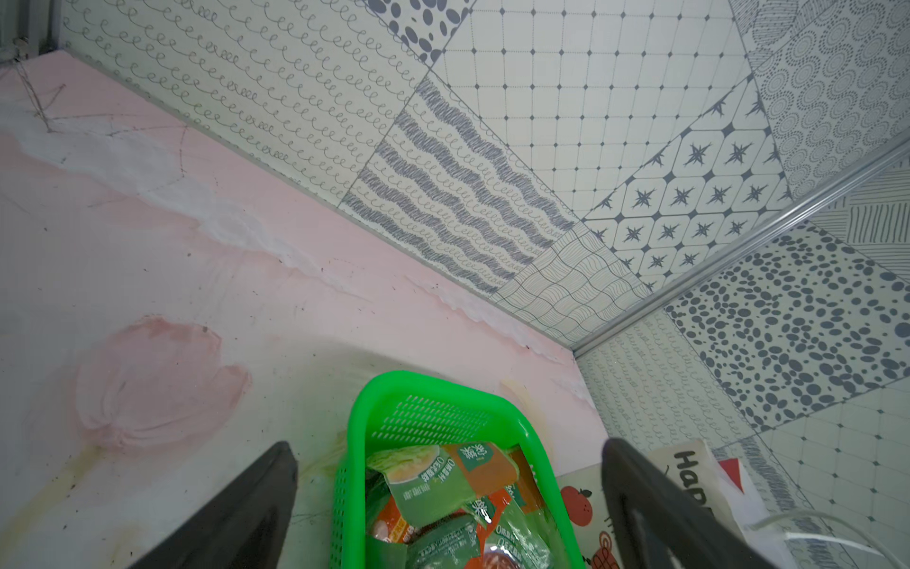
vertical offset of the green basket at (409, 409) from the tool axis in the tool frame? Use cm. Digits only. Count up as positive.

-17.8

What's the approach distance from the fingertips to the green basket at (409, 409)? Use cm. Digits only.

17.6

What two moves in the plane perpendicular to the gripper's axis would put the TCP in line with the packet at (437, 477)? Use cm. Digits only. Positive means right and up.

(-0.9, -16.5)

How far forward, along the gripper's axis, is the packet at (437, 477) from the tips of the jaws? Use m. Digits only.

0.101

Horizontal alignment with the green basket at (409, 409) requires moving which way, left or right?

left

